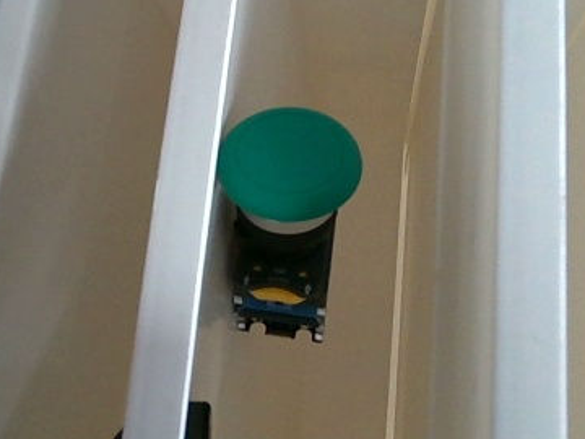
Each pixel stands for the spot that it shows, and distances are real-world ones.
Prompt: What's the length of the vector from point 239,166 to point 437,410?
Response: Around 0.084 metres

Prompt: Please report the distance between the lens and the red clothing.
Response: I can't tell, because I don't see any red clothing.

Prompt: Depth to the green-capped button, please.
Response: Around 0.165 metres

